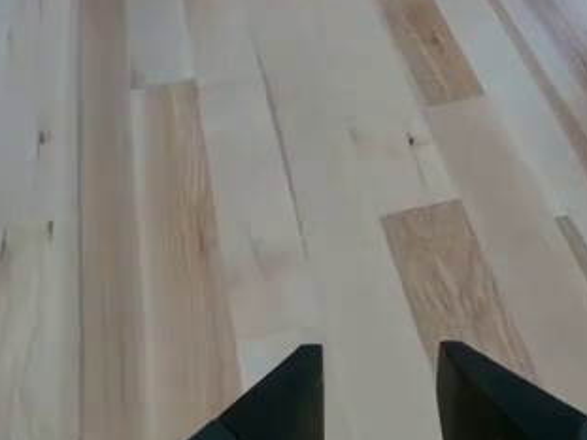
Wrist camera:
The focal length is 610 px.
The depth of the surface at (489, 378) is 3.4in.
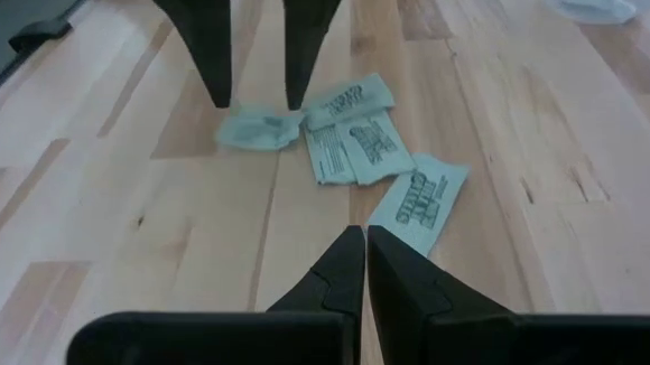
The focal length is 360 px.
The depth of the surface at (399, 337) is 2.9in.
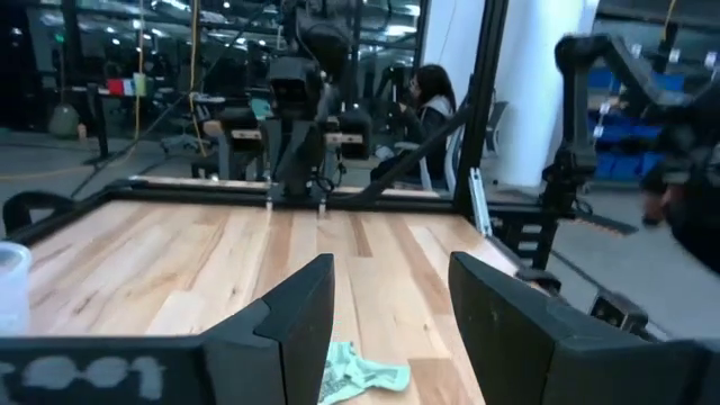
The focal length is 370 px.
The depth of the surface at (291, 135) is 16.8in.
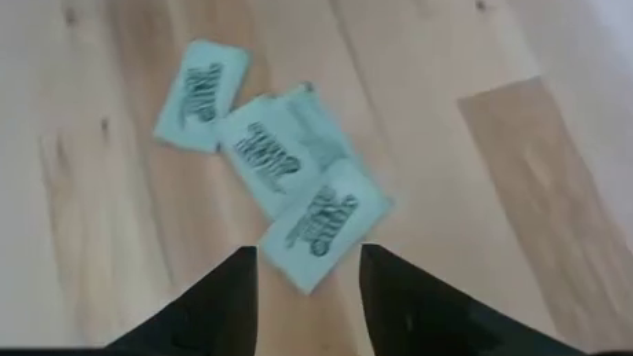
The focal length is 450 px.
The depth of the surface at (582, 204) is 8.7in.
